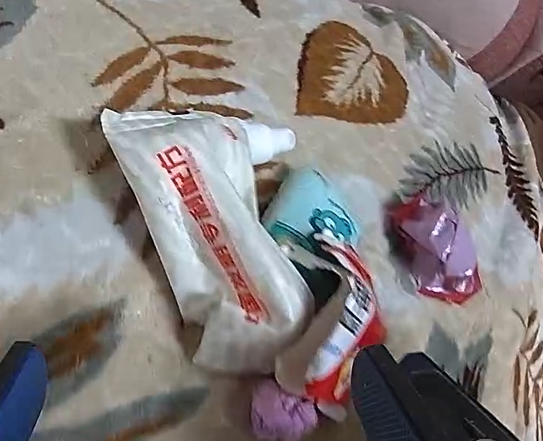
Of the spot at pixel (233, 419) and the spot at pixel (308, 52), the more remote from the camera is the spot at pixel (308, 52).
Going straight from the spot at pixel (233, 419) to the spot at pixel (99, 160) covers 13 centimeters.
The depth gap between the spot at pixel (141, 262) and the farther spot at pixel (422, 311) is 12 centimeters.
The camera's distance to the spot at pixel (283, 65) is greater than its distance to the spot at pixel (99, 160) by 12 centimeters.
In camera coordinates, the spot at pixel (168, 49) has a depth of 26 centimeters.
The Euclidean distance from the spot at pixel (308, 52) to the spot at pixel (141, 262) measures 23 centimeters.
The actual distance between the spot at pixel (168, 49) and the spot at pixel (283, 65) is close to 9 centimeters.
